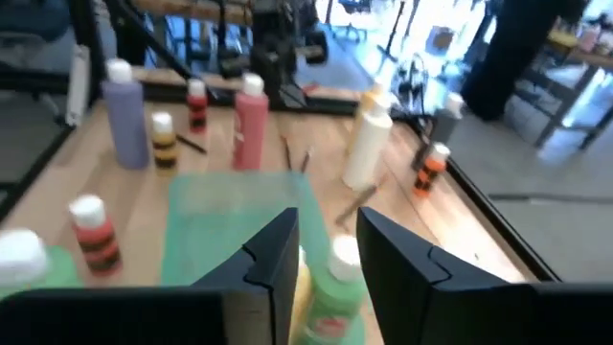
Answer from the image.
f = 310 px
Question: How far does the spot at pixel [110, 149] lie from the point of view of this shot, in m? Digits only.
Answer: 0.526

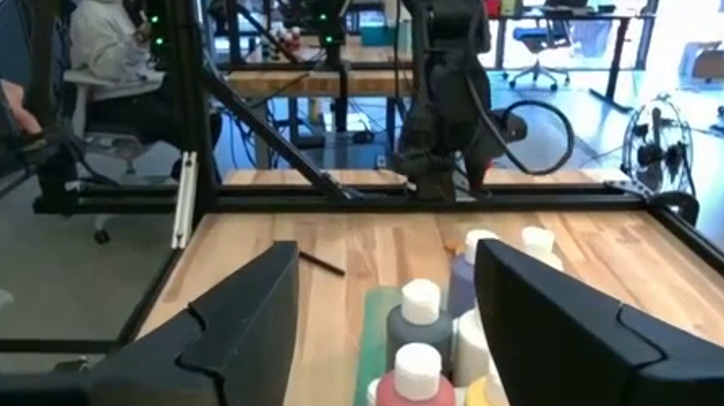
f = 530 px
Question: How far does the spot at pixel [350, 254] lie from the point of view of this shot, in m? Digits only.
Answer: 0.746

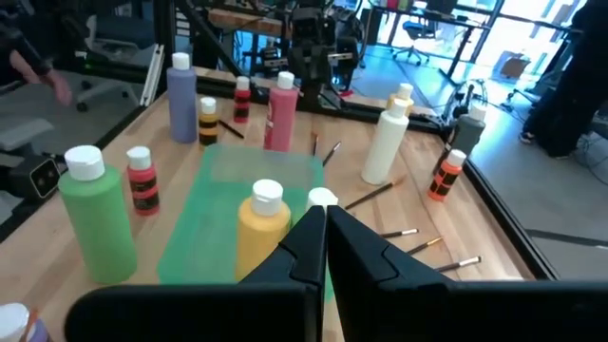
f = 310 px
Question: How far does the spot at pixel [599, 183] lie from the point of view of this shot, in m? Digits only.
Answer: 2.635

